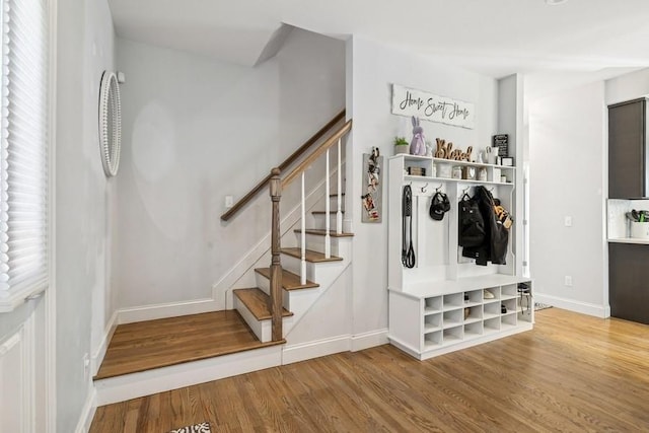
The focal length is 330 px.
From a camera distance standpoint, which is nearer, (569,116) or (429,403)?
(429,403)

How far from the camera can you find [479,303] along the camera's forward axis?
3.03 metres

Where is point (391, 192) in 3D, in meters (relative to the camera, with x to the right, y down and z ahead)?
(0.61, -0.22, 2.97)

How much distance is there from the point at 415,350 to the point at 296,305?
3.44 feet

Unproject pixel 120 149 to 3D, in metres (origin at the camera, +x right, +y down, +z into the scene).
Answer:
(-1.76, -0.58, 2.85)

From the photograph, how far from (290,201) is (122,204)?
1.61 metres

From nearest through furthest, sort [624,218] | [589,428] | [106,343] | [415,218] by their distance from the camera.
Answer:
[589,428], [106,343], [415,218], [624,218]

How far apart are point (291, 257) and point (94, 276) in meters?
1.54

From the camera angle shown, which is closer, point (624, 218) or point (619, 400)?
point (619, 400)

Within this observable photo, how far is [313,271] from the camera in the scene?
270 cm

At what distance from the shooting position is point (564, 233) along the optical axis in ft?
13.6

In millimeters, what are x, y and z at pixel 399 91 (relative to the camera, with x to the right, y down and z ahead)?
(695, -1163, 3076)

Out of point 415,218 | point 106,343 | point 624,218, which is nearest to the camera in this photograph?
point 106,343

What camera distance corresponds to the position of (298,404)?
6.81 ft

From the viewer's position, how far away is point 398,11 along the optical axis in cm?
252

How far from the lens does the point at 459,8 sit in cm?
249

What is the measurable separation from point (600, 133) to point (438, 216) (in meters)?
2.40

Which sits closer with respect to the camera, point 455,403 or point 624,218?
point 455,403

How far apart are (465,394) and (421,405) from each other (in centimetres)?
34

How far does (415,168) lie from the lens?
9.78 ft

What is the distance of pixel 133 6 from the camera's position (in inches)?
98.0

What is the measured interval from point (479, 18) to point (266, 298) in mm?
2952

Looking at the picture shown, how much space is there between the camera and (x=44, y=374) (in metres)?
1.26
